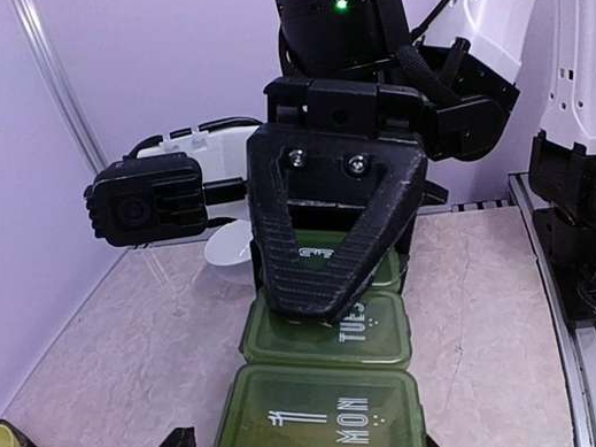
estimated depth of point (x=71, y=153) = 69.8cm
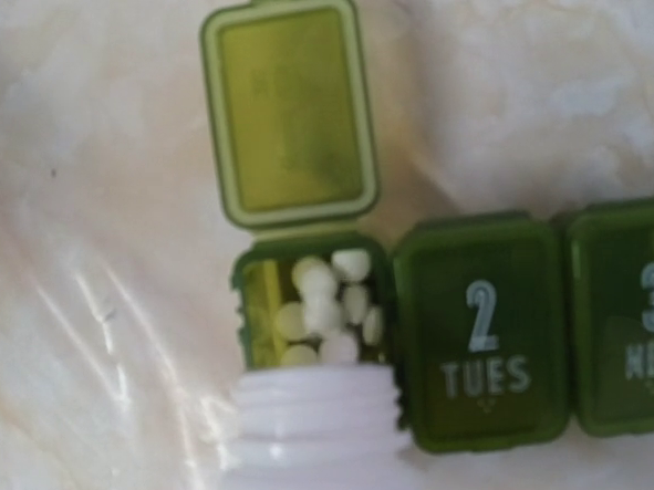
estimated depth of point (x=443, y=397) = 9.5cm
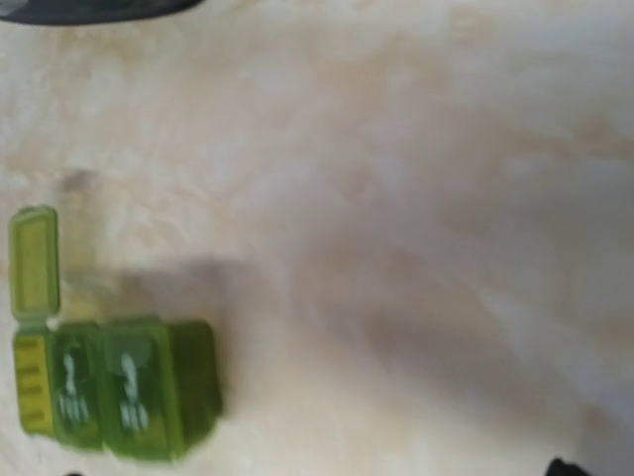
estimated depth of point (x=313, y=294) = 13.4cm
